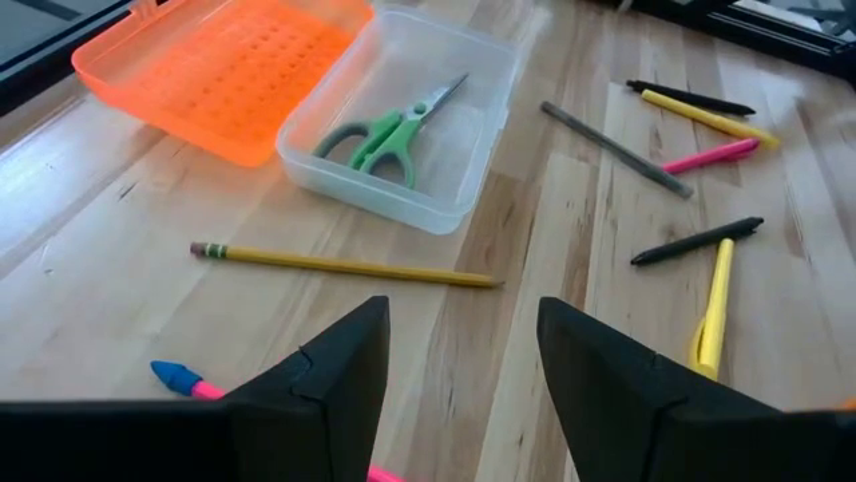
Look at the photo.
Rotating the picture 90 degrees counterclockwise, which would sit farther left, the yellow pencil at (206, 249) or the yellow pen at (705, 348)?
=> The yellow pencil
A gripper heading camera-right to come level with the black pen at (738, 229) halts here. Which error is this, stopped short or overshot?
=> Stopped short
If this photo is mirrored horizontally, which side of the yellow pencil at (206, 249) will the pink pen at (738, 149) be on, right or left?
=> Left
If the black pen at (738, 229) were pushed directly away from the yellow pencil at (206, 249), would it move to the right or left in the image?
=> Right
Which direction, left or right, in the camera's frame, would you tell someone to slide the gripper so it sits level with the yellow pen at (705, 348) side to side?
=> Right
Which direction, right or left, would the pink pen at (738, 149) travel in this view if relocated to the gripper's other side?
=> Left
